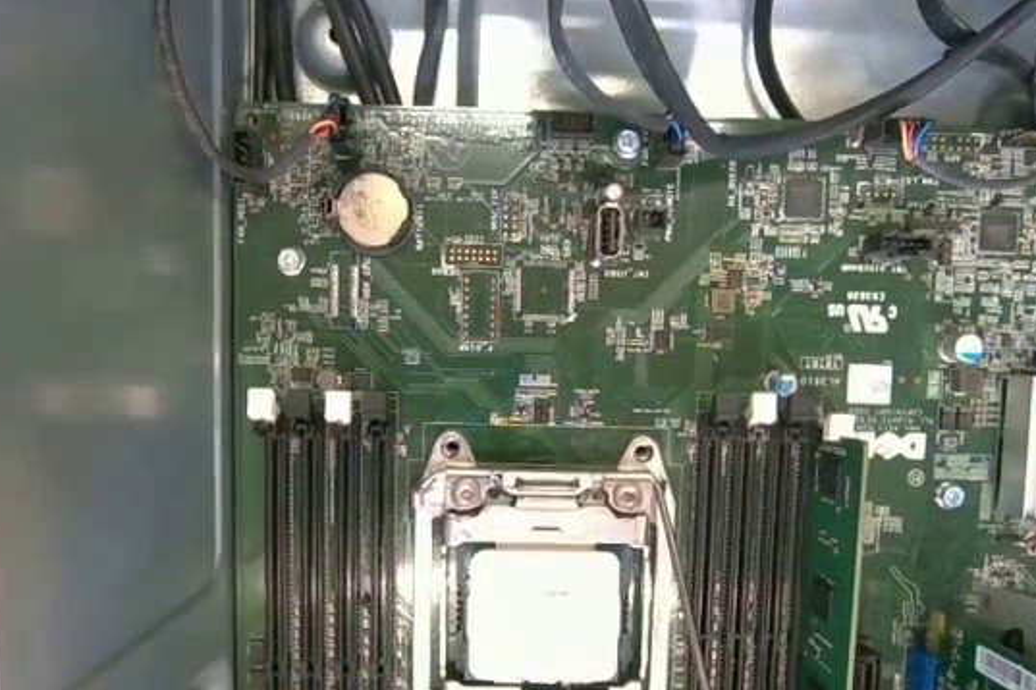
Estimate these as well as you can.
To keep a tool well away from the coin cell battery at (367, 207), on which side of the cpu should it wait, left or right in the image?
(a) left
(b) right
b
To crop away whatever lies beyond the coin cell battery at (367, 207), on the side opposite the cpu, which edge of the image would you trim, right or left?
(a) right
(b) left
b
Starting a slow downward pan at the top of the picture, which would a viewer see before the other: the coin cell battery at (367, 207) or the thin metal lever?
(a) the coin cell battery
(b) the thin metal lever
a
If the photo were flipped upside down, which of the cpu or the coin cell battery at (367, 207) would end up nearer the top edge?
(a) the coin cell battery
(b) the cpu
b
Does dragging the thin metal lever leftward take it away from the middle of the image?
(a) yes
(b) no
b
